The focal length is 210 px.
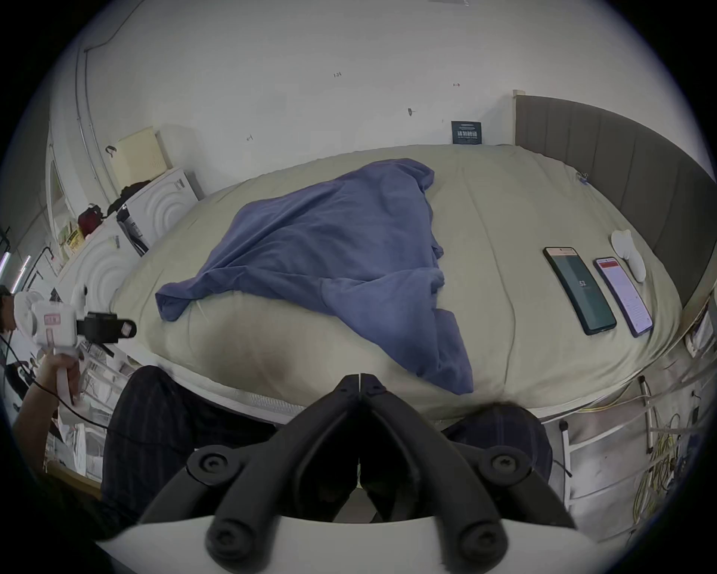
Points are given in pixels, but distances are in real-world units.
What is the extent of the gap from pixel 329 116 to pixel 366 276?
3.707ft

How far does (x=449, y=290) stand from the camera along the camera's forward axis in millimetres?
249

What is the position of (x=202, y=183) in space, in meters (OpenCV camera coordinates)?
(-1.241, -0.828, 1.259)

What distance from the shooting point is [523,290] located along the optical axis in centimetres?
22.2

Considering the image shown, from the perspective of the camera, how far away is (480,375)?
0.174 m

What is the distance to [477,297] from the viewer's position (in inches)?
9.19

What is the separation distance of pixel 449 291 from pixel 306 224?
1.005ft

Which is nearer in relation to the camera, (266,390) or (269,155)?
(266,390)

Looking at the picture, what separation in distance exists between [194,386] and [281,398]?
0.229 m

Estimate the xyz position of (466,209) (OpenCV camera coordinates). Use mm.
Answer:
(214, -155, 369)

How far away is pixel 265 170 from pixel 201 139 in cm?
61.0

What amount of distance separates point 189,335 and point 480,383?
425 millimetres

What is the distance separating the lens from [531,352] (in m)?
0.171

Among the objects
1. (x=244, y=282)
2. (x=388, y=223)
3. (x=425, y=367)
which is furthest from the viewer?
(x=388, y=223)

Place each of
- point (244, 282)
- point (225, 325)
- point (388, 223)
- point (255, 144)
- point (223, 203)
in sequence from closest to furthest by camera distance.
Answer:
point (225, 325) → point (244, 282) → point (388, 223) → point (223, 203) → point (255, 144)

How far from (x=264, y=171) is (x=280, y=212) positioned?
3.420 ft

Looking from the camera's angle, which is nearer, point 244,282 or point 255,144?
point 244,282

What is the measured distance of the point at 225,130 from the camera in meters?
0.961

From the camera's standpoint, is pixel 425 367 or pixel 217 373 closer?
pixel 425 367

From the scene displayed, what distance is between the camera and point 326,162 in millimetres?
879

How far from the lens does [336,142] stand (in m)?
1.027

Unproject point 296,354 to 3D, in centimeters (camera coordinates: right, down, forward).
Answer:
(-7.2, 7.8, 23.1)

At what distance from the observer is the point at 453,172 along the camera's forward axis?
1.694 ft
